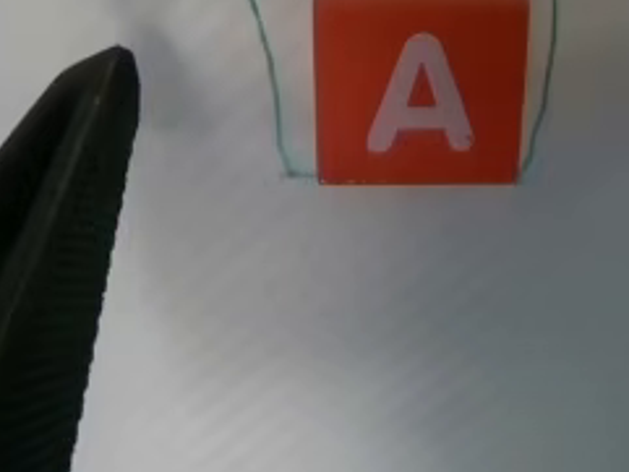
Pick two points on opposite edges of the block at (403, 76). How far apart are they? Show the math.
True span ≈ 2.9 cm
Edges: (317, 76), (525, 76)
Apparent span = 525 - 317 = 208 px
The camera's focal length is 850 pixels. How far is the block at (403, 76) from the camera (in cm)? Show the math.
Depth = focal length × true span / apparent span = 850 × 2.9 / 208 = 11.9 cm
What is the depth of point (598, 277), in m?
0.15
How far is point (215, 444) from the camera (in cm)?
16.2
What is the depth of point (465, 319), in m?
0.15
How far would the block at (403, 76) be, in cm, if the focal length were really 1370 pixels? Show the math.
Depth = focal length × true span / apparent span = 1370 × 2.9 / 208 = 19.1 cm
